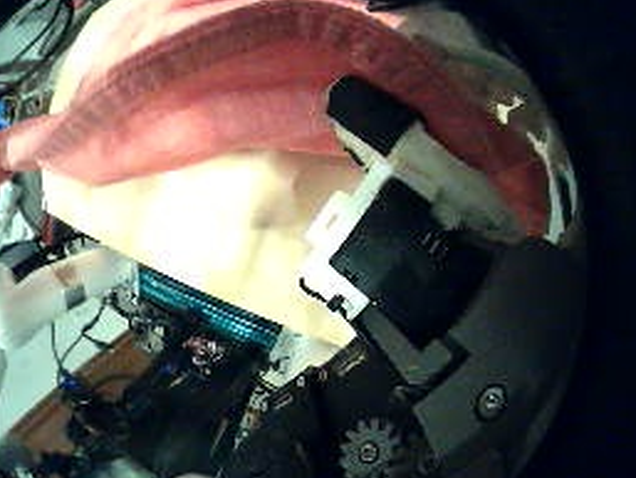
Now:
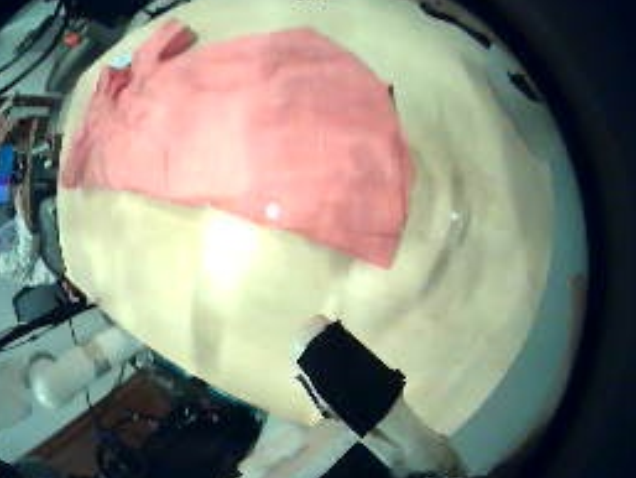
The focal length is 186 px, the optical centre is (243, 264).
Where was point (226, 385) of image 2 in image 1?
[246, 295]
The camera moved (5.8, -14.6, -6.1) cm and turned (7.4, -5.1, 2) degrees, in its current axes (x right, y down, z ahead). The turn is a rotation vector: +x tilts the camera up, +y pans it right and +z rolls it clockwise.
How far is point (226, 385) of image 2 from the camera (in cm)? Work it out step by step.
Match in image 1: (246, 295)
Lens distortion: too large to triangulate
Depth ≈ 30.1 cm
